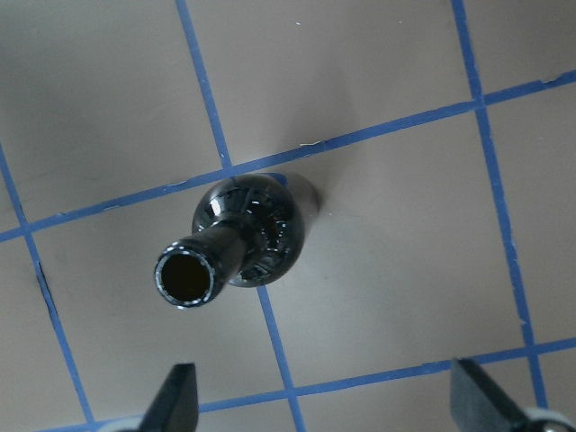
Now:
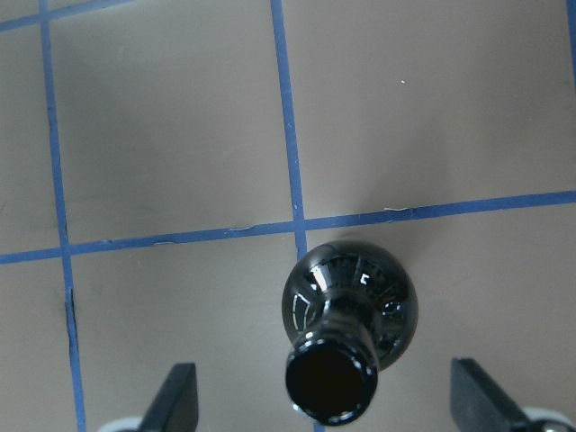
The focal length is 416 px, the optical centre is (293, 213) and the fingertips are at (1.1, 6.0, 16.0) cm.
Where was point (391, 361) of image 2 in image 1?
[286, 265]
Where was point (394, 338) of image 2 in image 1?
[285, 247]
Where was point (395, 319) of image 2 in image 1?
[283, 233]
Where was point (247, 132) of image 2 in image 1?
[166, 93]
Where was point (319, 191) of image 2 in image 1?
[241, 137]
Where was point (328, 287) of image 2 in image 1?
[220, 213]
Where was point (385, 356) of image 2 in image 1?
[282, 262]
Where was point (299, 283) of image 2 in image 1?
[201, 216]
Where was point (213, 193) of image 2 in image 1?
[146, 154]
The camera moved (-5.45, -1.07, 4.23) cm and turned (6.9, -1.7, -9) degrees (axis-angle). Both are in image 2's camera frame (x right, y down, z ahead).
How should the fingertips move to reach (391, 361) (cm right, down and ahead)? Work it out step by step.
Same point in image 1: (286, 265)
Lens distortion: small
Without the rotation = (286, 265) rotated by (-6.9, 1.7, 9) degrees = (286, 316)
Shift in x = 286 - 391 = -105 px
Pixels from centre = 286 - 293 = -7 px
Depth = (focal length * move right - pixels from centre * move ahead) / shift = (416 * (-5.45) - (-7) * 4.23) / (-105) = (-2267.2 - (-29.61)) / (-105) = -2237.59 / (-105) = 21.3 cm
Right of the camera = (x - centre x) * depth / focal length = (391 - 293) * 21.3 / 416 = 5.0 cm
Down from the camera = (y - centre y) * depth / focal length = (361 - 213) * 21.3 / 416 = 7.6 cm
From the fingertips = (right, down, depth) - fingertips = (5.0, 7.6, 21.3) - (1.1, 6.0, 16.0) = (3.9, 1.6, 5.3) cm
Between the fingers? no
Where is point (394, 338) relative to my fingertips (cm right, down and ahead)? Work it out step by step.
Same point in image 1: (285, 247)
Lens distortion: small
Without the rotation = (285, 247) rotated by (-6.9, 1.7, 9) degrees = (288, 297)
Shift in x = 288 - 394 = -106 px
Pixels from centre = 288 - 293 = -5 px
Depth = (focal length * move right - pixels from centre * move ahead) / shift = (416 * (-5.45) - (-5) * 4.23) / (-106) = (-2267.2 - (-21.15)) / (-106) = -2246.05 / (-106) = 21.2 cm
Right of the camera = (x - centre x) * depth / focal length = (394 - 293) * 21.2 / 416 = 5.1 cm
Down from the camera = (y - centre y) * depth / focal length = (338 - 213) * 21.2 / 416 = 6.4 cm
From the fingertips = (right, down, depth) - fingertips = (5.1, 6.4, 21.2) - (1.1, 6.0, 16.0) = (4.0, 0.4, 5.2) cm
Between the fingers? no
